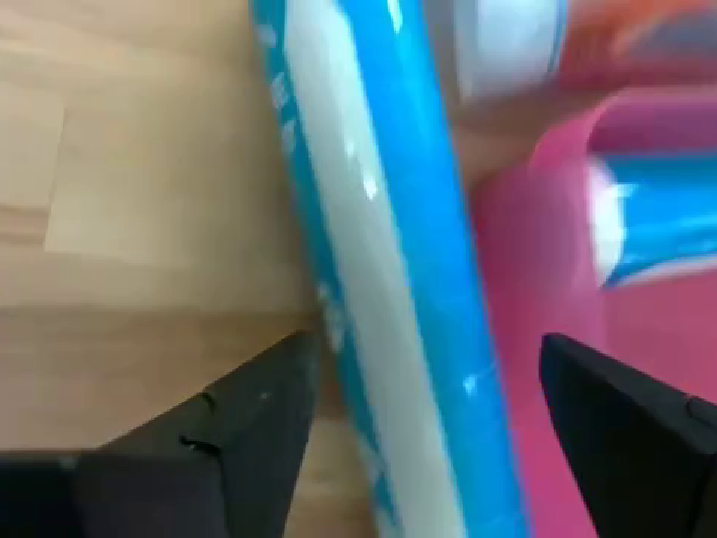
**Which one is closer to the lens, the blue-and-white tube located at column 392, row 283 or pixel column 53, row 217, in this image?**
It looks like the blue-and-white tube located at column 392, row 283 is nearer.

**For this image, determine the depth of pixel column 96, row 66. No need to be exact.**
Somewhere near 6 inches.

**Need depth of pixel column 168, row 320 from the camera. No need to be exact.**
Roughly 6 inches from the viewpoint.

